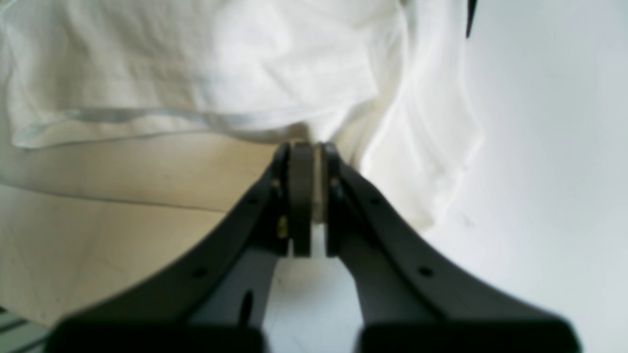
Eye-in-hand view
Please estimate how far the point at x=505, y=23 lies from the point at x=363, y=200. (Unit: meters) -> 0.110 m
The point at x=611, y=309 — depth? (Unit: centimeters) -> 10.8 cm
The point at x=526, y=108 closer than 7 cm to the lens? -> no
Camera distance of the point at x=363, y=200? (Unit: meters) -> 0.083 m
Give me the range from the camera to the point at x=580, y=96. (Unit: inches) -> 4.5 in
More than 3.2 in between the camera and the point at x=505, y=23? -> yes
